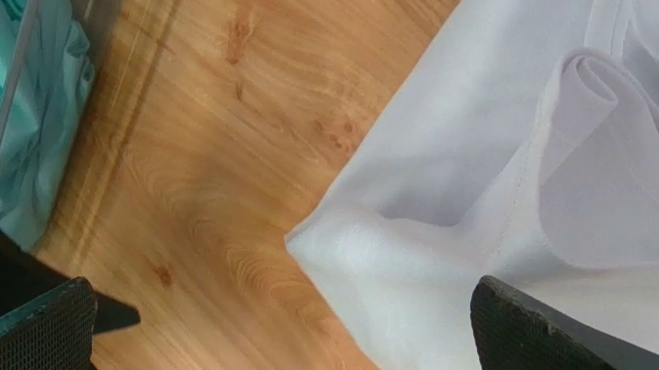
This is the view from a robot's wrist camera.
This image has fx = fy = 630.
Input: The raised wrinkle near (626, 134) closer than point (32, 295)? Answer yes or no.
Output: yes
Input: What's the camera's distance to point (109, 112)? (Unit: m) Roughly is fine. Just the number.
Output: 0.44
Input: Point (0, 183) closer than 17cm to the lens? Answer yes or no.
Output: no
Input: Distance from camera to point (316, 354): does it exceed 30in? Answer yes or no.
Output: no
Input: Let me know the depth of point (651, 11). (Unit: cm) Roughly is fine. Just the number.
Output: 26
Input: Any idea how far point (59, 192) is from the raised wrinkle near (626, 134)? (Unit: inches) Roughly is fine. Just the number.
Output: 16
